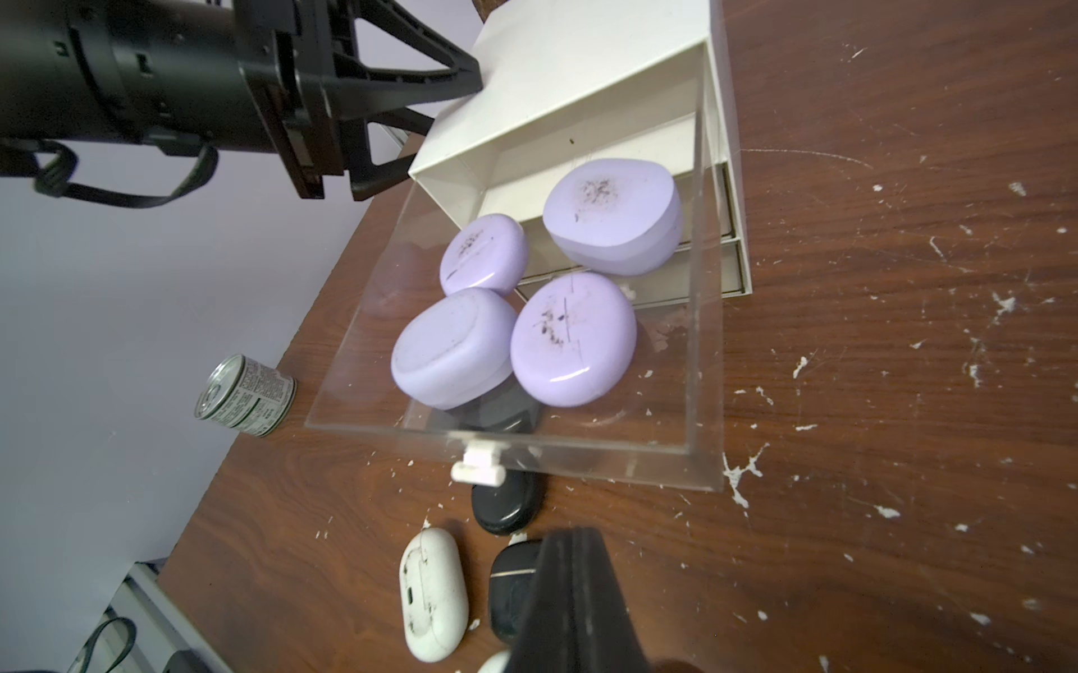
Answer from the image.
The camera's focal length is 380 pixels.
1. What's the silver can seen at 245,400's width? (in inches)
About 3.9 inches, judging by the image.
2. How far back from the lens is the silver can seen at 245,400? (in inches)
Looks like 17.2 inches.
